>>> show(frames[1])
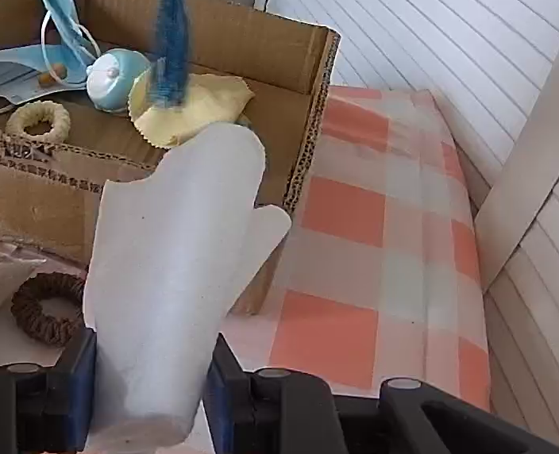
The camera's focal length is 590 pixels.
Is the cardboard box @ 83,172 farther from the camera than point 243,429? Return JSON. {"estimate": true}
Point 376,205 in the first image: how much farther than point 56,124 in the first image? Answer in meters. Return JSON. {"estimate_m": 0.062}
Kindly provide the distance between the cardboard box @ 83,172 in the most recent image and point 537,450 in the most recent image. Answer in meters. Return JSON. {"estimate_m": 0.231}
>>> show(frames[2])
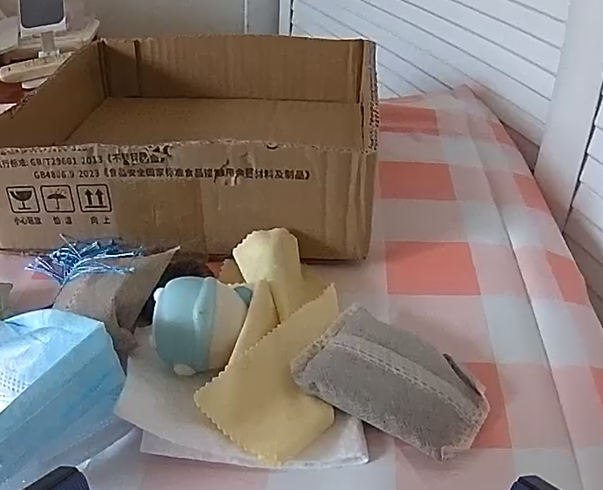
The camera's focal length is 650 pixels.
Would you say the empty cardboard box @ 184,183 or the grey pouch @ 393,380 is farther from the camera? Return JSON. {"estimate": "empty cardboard box"}
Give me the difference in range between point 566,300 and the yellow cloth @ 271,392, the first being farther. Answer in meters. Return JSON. {"estimate_m": 0.077}
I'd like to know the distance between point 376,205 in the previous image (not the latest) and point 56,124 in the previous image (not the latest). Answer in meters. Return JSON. {"estimate_m": 0.220}
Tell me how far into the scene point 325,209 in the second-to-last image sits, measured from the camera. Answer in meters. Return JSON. {"estimate_m": 0.391}
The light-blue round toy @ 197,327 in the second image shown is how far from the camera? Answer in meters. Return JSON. {"estimate_m": 0.290}
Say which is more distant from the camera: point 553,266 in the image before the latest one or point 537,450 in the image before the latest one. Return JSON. {"estimate": "point 553,266 in the image before the latest one"}
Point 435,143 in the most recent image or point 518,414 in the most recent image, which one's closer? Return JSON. {"estimate": "point 518,414 in the most recent image"}
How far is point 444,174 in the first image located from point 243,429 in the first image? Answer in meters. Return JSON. {"estimate_m": 0.395}
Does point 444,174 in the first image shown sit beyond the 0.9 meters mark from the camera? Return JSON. {"estimate": false}
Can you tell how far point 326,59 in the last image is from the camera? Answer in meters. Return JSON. {"estimate_m": 0.560}
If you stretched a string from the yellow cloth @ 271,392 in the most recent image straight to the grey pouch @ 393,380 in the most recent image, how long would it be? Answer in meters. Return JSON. {"estimate_m": 0.056}
